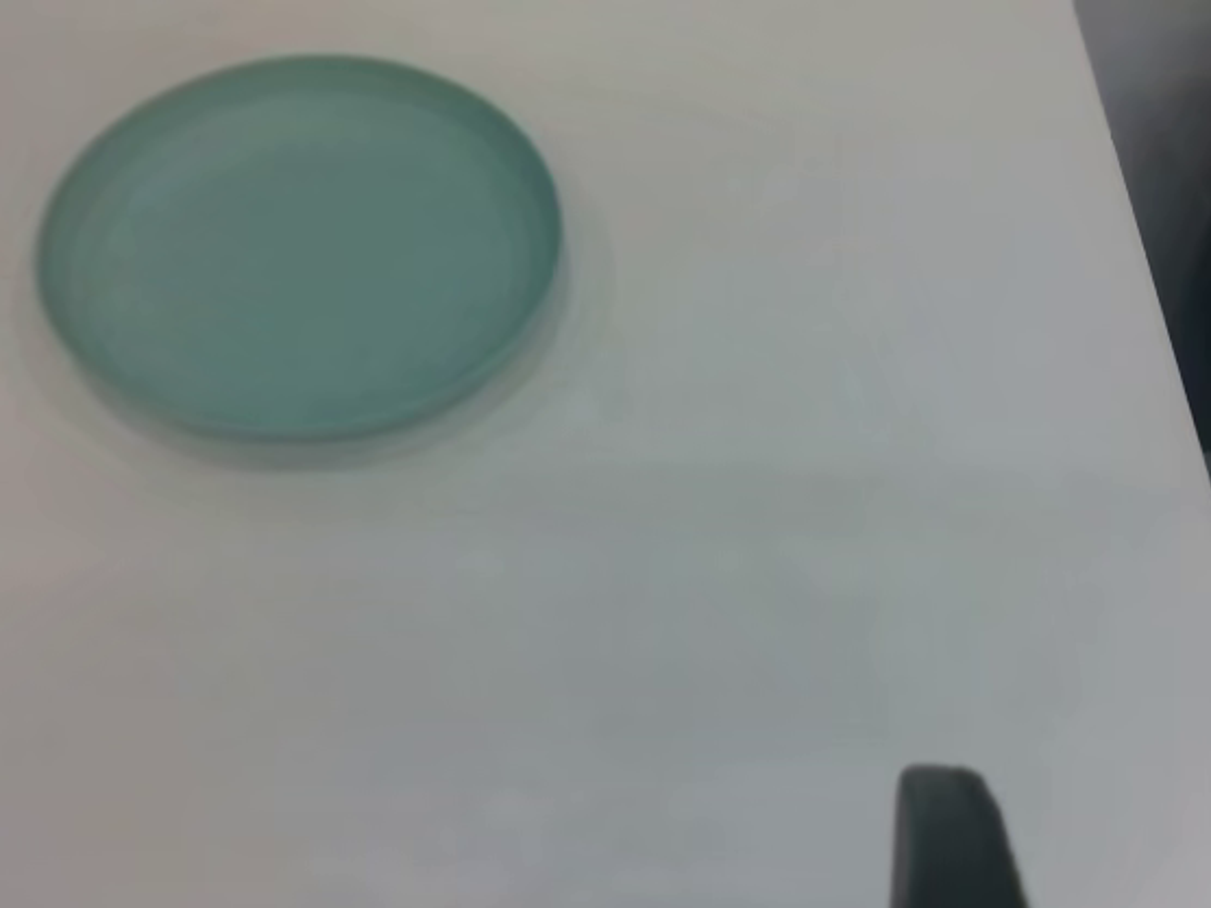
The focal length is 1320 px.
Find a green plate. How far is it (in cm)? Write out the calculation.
Pixel: (303, 249)
Edges: (40, 248), (558, 248)
Apparent size = 558 - 40 = 518 px
Physical size ≈ 20.4 cm
Depth = focal length · physical size / apparent size = 1320 · 20.4 / 518 = 52.0 cm
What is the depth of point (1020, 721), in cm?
46.2
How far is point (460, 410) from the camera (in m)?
0.515
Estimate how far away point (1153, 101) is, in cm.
87.7
